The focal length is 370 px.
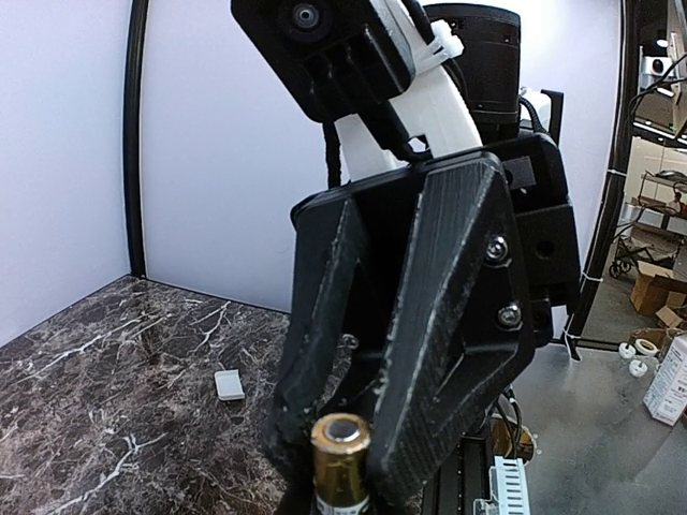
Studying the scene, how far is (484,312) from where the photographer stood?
0.096 m

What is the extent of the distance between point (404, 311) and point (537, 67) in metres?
0.654

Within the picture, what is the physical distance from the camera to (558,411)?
46.0 centimetres

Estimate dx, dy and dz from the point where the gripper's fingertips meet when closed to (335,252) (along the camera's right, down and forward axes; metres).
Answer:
(-0.002, -0.056, 0.003)

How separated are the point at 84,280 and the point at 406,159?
2.699 feet

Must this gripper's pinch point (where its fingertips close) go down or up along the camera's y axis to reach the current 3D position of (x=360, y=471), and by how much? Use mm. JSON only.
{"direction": "up", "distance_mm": 17}

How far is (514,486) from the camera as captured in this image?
0.338 metres

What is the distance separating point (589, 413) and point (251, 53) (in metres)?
0.888

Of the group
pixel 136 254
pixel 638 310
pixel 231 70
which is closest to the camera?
pixel 231 70

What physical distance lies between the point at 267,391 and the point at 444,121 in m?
0.463

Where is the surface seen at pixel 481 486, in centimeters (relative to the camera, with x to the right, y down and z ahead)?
(16.9, 26.2, 34.5)

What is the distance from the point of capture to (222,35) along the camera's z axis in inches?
25.50

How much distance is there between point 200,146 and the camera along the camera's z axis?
0.738m

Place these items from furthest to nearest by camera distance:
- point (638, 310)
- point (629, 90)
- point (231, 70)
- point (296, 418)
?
point (638, 310) > point (231, 70) > point (629, 90) > point (296, 418)

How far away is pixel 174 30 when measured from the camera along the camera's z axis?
666 mm

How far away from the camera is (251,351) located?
578 millimetres

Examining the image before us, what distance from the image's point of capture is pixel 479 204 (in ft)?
0.259

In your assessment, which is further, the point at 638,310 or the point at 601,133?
the point at 638,310

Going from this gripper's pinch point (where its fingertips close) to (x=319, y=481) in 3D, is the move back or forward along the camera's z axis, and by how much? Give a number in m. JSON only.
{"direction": "back", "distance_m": 0.032}

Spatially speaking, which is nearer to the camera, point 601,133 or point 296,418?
point 296,418

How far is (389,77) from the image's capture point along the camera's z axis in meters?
0.093

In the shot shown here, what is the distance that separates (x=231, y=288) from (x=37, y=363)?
1.495 ft

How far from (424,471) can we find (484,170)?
0.070 m

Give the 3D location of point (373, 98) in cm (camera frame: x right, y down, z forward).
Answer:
(1.1, -4.6, 9.8)

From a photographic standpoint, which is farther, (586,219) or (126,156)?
(126,156)

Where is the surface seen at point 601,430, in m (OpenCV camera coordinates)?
(0.401, 0.258, 0.410)

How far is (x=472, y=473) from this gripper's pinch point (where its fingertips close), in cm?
37.3
